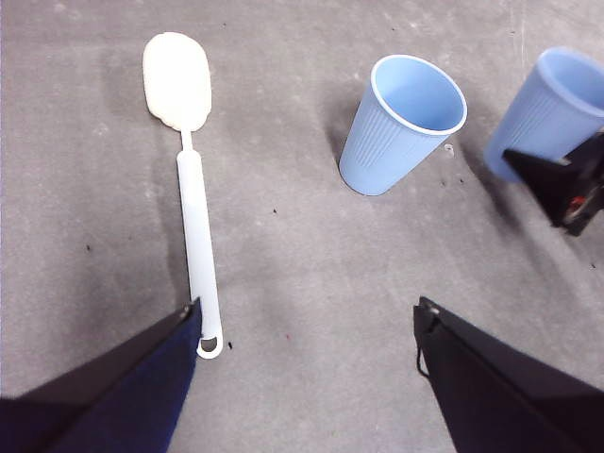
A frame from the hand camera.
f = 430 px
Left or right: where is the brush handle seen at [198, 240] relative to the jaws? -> Left.
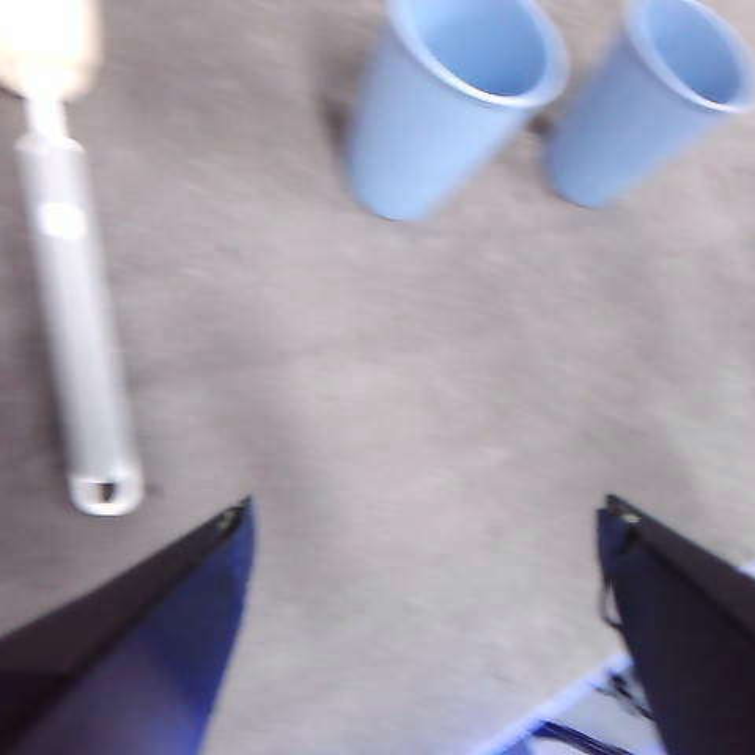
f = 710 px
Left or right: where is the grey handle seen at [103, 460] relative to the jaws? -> Left.
